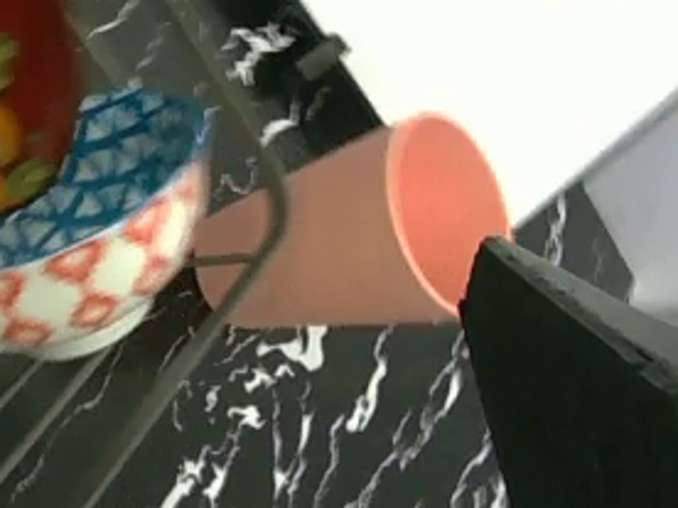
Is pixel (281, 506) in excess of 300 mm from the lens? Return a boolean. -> true
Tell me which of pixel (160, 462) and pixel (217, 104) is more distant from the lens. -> pixel (217, 104)
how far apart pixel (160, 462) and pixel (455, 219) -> 169 mm
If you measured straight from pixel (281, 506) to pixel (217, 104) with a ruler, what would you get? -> 203 mm
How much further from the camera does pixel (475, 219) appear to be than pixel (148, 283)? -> 154 mm
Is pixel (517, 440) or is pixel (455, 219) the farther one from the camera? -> pixel (455, 219)
